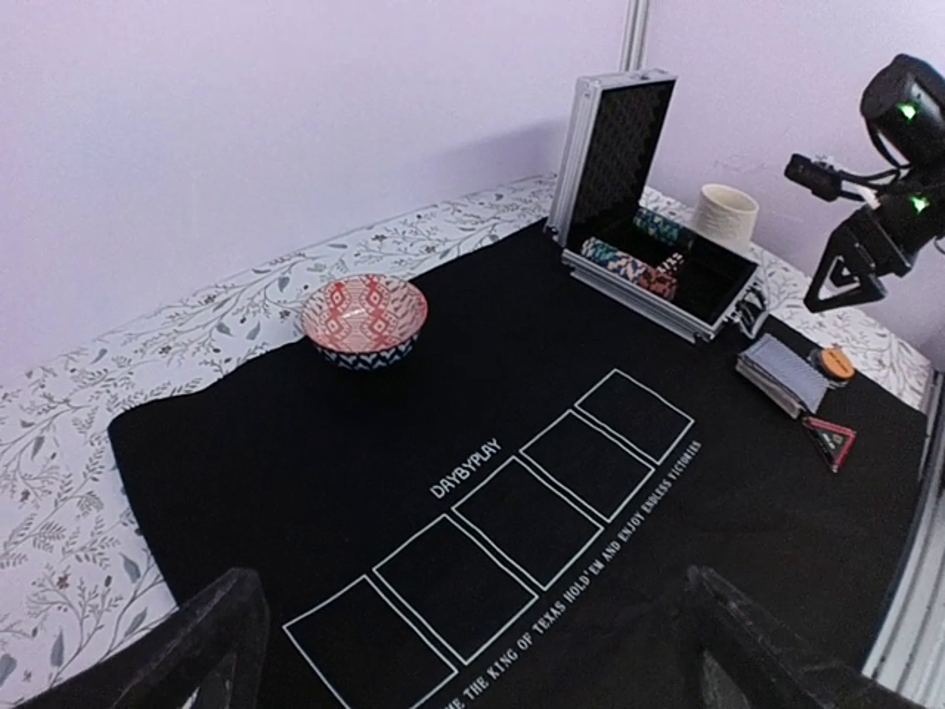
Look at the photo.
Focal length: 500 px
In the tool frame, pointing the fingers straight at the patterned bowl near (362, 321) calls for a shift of 4.3 inches left and 4.1 inches down.
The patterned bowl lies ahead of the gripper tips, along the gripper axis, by 15.9 inches.
